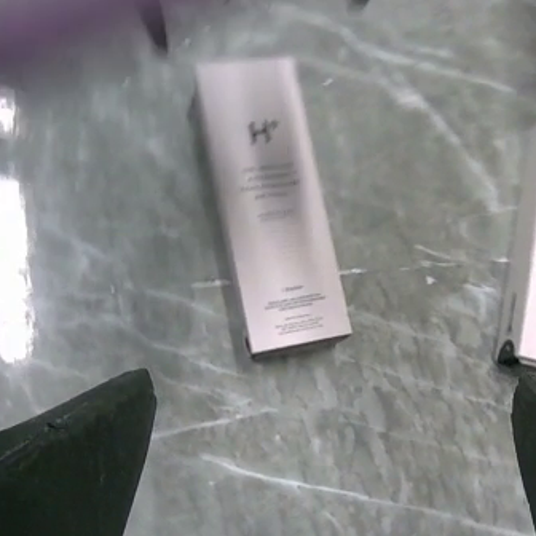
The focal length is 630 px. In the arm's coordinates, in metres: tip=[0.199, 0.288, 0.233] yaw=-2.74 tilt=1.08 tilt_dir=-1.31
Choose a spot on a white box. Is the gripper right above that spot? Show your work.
White box: pixel (251, 109)
Spot straight below the gripper: (246, 412)
Gap right in the picture ≈ -0.005 m
Gap up in the picture ≈ 0.173 m
Picture right, in the arm's axes = (cos(yaw), sin(yaw)) = (cos(-2.74), sin(-2.74)) = (-0.920, -0.391)
Picture up, in the arm's axes = (-sin(yaw), cos(yaw)) = (0.391, -0.920)
Move = gap right × picture right + gap up × picture up = -0.005 × (-0.920, -0.391) + 0.173 × (0.391, -0.920) = (0.072, -0.157) m
Goal = tip + move = (0.199, 0.288) + (0.072, -0.157) = (0.271, 0.131) m
Length of the move = √(0.072² + (-0.157)²) = 0.173 m
Lined up (within 0.02 m)? 0.173 ≥ 0.02, so no
